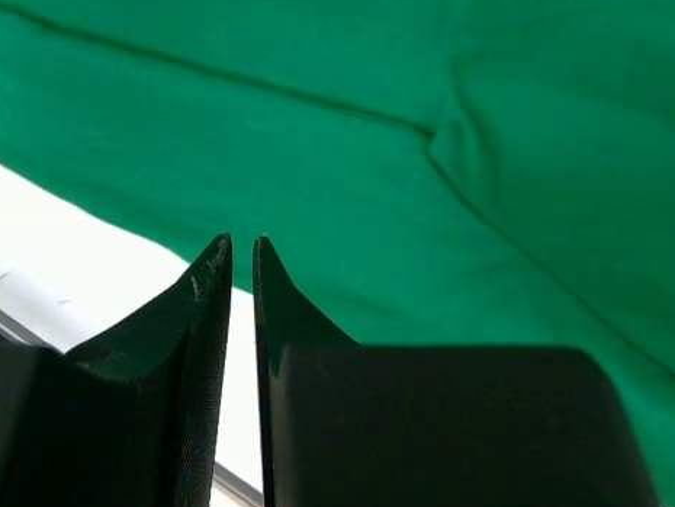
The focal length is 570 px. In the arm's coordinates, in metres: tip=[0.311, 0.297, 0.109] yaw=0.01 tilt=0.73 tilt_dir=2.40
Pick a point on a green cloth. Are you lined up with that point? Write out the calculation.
Green cloth: pixel (407, 54)
Where the gripper would land if lowered vertically: (379, 148)
Offset right in the picture ≈ 0.007 m
Offset up in the picture ≈ 0.037 m
Picture right, in the arm's axes = (cos(yaw), sin(yaw)) = (cos(0.01), sin(0.01)) = (1.000, 0.010)
Picture up, in the arm's axes = (-sin(yaw), cos(yaw)) = (-0.010, 1.000)
Move = offset right * picture right + offset up * picture up = 0.007 * (1.000, 0.010) + 0.037 * (-0.010, 1.000) = (0.007, 0.037) m
New position = tip + move = (0.311, 0.297) + (0.007, 0.037) = (0.318, 0.334) m
Distance to move = sqrt(0.007^2 + 0.037^2) = 0.038 m
Lined up (within 0.02 m)? 0.038 >= 0.02, so no
